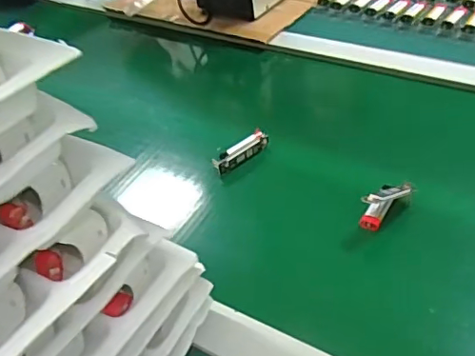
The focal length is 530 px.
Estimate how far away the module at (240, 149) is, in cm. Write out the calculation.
Edges: (215, 168), (268, 135)
Real span ≈ 6.6 cm
Apparent span = √((268 − 215)² + (168 − 135)²) = 62 px
Depth = focal length × real span / apparent span = 530 × 6.6 / 62 = 56.4 cm
